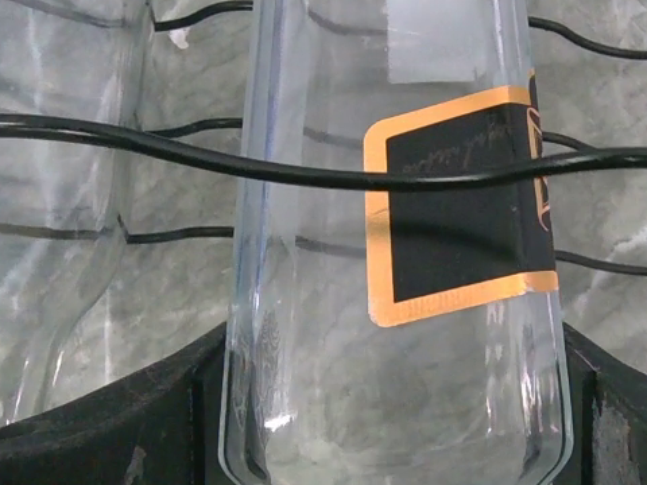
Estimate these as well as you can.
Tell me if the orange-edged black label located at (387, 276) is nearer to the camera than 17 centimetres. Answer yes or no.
yes
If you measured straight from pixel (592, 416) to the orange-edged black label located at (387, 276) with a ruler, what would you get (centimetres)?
4.5
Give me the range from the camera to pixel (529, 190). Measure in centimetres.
10.3
